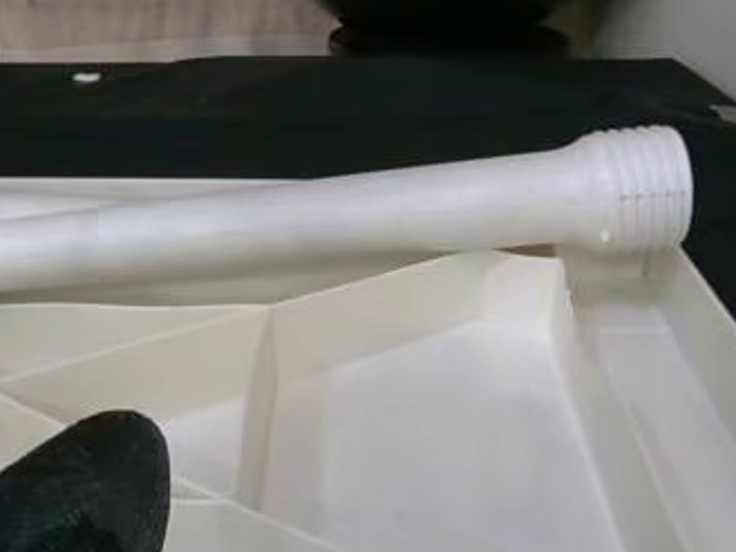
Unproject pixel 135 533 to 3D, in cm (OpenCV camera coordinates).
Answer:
(-2.3, 2.5, 8.8)

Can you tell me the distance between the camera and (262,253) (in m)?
0.340

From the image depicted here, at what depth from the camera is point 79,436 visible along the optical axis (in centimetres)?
9.2

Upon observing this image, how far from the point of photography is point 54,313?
0.321m

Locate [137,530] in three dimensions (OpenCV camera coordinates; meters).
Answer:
(-0.023, 0.025, 0.088)

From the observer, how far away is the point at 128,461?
0.291 ft

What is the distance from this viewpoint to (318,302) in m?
0.322

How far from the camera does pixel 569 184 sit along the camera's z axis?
319 millimetres

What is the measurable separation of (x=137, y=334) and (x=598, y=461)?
158 millimetres

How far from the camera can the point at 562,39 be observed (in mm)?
923

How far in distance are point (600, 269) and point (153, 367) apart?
6.75 inches

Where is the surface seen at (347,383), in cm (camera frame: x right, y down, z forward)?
(-0.8, 3.7, 31.5)

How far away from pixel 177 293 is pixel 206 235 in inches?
1.09

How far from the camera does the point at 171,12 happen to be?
42.58 inches

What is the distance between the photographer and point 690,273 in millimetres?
331

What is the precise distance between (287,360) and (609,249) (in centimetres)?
12.4

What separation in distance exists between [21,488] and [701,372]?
26.2 cm
